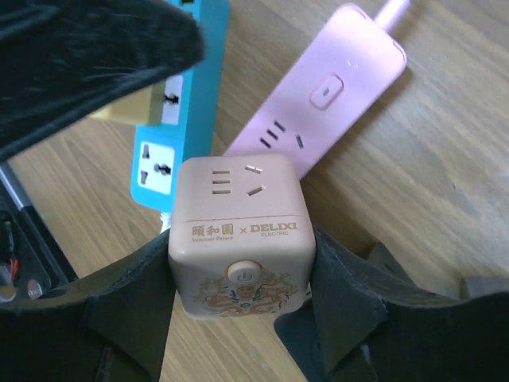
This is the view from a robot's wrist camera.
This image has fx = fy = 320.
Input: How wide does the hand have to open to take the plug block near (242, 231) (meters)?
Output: Best guess: 0.054 m.
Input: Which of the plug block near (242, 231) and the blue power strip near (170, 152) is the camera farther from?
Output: The blue power strip is further.
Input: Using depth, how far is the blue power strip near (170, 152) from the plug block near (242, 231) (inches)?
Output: approx 4.9 in
